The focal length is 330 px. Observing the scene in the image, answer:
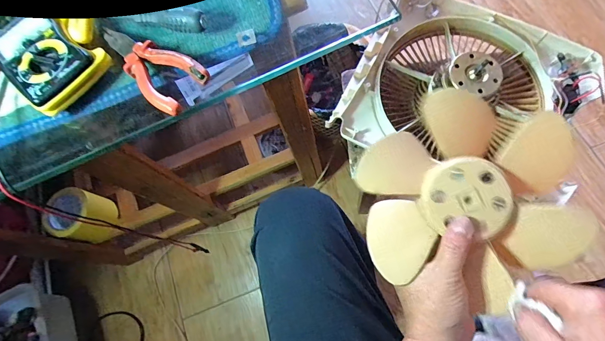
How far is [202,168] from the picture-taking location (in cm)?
103.7

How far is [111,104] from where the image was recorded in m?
0.318

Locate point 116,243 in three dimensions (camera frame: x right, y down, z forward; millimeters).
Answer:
(-487, 190, 862)

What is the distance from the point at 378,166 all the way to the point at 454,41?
394mm

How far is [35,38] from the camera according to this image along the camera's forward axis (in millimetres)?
315

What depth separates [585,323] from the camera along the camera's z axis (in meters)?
0.257

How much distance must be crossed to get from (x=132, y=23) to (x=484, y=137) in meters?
0.389

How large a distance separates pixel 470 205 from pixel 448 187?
0.093ft

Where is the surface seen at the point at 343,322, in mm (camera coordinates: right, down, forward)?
(44, 165, 359)

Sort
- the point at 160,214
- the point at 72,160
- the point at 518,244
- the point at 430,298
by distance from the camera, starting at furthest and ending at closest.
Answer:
the point at 160,214 → the point at 518,244 → the point at 430,298 → the point at 72,160

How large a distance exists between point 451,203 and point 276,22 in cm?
26.0

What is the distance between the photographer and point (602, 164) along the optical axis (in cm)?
88.6

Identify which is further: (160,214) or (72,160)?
(160,214)

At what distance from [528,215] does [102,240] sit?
85.0cm

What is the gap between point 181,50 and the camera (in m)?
0.335

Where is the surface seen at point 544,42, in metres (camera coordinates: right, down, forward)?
(0.426, -0.225, 0.581)

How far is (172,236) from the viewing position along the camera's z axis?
2.892 ft

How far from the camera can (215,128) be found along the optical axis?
1.088 m

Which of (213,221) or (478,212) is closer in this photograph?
(478,212)

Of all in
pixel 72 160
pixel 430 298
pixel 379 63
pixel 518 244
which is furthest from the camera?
pixel 379 63

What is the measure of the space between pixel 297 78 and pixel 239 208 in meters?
0.510

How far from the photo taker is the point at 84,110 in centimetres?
32.2
